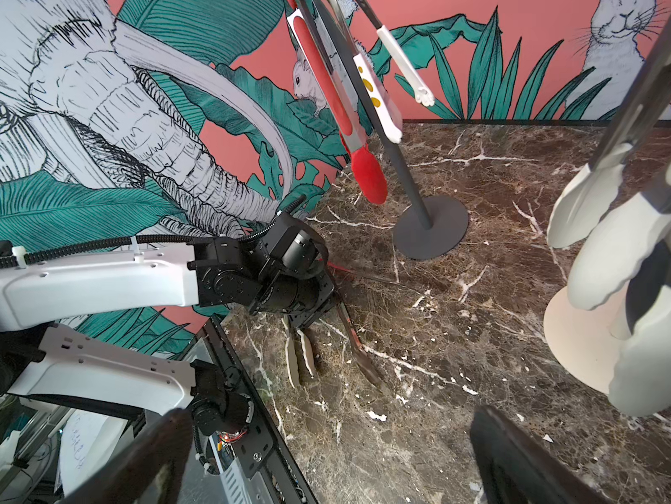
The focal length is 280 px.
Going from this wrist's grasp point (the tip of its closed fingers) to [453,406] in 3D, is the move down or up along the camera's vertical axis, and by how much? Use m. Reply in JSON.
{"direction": "down", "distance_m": 0.137}

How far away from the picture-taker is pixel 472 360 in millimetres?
393

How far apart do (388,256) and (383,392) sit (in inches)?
9.30

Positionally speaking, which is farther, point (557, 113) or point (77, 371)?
point (557, 113)

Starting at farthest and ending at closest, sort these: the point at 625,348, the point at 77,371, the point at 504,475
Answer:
1. the point at 77,371
2. the point at 625,348
3. the point at 504,475

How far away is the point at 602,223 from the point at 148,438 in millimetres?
250

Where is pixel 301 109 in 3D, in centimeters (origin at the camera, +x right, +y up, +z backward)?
(-9.1, 34.8, -74.5)

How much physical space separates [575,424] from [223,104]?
0.77m

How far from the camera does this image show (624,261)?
0.17 metres

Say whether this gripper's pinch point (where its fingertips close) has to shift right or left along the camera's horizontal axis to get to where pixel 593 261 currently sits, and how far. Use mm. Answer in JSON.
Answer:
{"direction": "right", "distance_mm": 169}

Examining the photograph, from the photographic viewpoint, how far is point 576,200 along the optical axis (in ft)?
0.69

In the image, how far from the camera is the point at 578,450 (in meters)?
0.30

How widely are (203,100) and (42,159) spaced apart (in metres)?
0.30

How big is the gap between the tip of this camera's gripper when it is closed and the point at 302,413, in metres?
0.44

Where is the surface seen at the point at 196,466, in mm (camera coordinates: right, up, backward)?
(-268, -383, -523)

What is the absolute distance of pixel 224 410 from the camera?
464 millimetres

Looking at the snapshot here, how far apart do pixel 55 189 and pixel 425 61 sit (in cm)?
78.8

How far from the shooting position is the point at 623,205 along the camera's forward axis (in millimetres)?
166

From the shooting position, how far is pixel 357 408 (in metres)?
0.44

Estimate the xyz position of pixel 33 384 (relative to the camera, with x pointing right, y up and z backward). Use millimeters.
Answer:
(-326, -133, -288)

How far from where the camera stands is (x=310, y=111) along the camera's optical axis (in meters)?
0.76

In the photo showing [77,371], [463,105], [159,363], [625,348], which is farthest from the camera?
[463,105]

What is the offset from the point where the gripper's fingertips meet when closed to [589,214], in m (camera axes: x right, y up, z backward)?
(0.196, 0.079, -0.129)

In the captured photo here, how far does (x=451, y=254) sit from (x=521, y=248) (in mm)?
100

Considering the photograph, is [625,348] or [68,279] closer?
[625,348]

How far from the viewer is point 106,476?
0.205 feet
